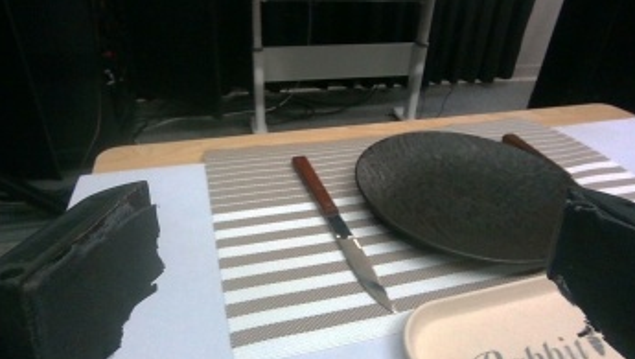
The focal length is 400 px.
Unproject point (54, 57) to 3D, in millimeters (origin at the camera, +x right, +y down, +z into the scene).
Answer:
(-768, -355, 1158)

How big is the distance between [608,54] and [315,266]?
4.950ft

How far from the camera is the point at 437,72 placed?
97.18 inches

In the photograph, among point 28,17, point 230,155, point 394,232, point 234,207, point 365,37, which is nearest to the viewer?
point 394,232

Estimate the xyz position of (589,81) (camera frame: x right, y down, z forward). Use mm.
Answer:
(956, -342, 1404)

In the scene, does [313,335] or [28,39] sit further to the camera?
[28,39]

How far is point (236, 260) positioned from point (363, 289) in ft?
0.319

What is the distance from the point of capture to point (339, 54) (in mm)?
1749

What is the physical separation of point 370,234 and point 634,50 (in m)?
1.439

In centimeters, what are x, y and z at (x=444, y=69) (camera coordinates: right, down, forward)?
(78.1, -68.0, 247.2)

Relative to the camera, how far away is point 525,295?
0.277 metres

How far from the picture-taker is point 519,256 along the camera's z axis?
289 millimetres

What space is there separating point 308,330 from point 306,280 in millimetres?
42

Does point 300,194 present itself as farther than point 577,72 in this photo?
No

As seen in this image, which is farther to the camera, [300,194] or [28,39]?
[28,39]

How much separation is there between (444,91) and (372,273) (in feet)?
7.735

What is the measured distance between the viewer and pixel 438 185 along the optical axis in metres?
0.387

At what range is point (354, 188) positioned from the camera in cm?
38.9

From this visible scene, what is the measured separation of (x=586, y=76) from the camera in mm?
1405

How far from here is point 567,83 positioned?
1457 millimetres

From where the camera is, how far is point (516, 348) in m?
0.244

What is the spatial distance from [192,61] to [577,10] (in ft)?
4.672

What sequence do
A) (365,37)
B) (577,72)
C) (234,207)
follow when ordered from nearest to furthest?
(234,207), (577,72), (365,37)
